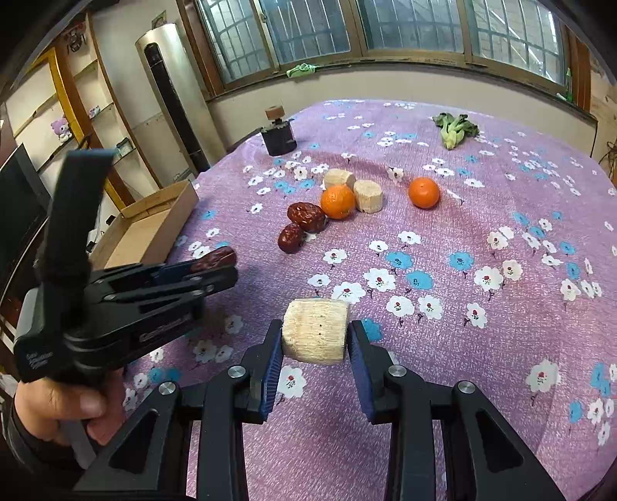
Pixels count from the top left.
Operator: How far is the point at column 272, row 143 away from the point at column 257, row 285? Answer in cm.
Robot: 30.1cm
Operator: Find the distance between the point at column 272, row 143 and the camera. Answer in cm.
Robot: 39.0cm
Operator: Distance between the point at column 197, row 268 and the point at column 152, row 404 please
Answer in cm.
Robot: 14.4cm
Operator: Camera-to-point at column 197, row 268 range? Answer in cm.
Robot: 18.3cm
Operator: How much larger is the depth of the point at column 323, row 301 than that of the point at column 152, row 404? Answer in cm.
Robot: 6.5cm
